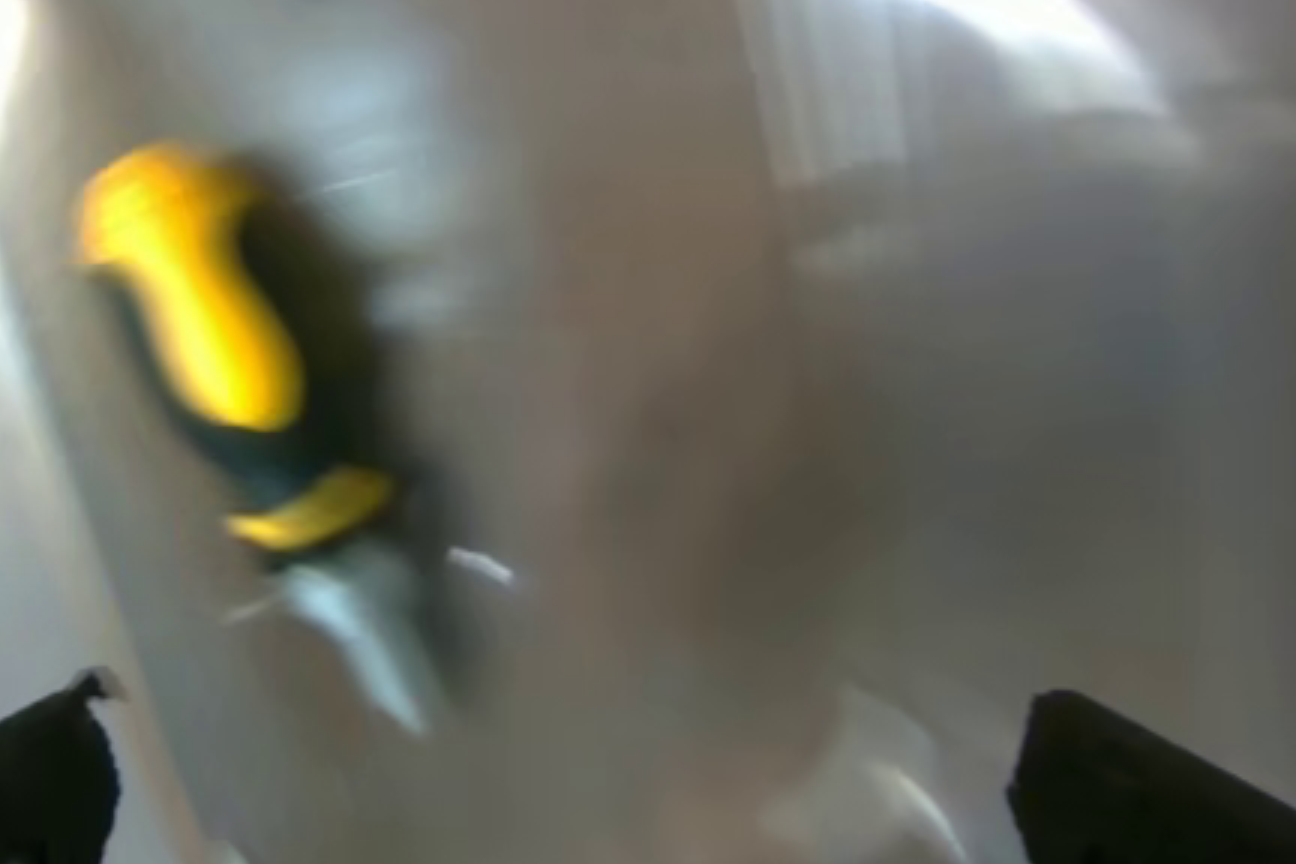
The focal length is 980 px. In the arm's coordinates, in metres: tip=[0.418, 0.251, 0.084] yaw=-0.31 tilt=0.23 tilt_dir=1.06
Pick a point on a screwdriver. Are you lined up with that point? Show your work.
Screwdriver: at (241, 349)
Where the gripper would land: (534, 493)
Error right in the image ≈ -0.048 m
Error up in the image ≈ 0.032 m
Image right, in the arm's axes = (cos(yaw), sin(yaw)) = (cos(-0.31), sin(-0.31)) = (0.952, -0.305)
Image up, in the arm's axes = (-sin(yaw), cos(yaw)) = (0.305, 0.952)
Move = error right × image right + error up × image up = -0.048 × (0.952, -0.305) + 0.032 × (0.305, 0.952) = (-0.036, 0.045) m
Target = tip + move = (0.418, 0.251) + (-0.036, 0.045) = (0.382, 0.296) m
Distance to move = √((-0.036)² + 0.045²) = 0.058 m
Lined up (within 0.02 m)? 0.058 ≥ 0.02, so no
